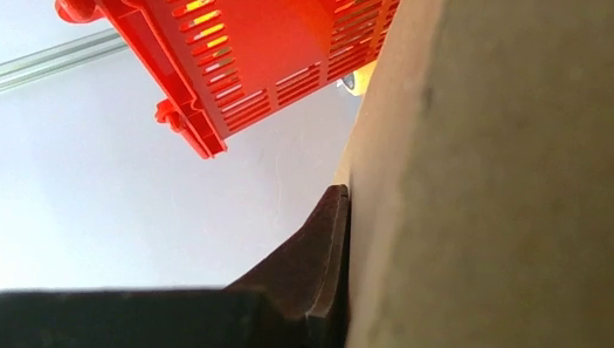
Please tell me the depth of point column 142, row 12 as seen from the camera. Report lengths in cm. 22.7
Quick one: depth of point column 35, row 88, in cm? 86.3
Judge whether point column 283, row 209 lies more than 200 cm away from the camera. no
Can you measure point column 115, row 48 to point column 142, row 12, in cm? 70.2
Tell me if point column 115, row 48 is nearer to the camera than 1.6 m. yes
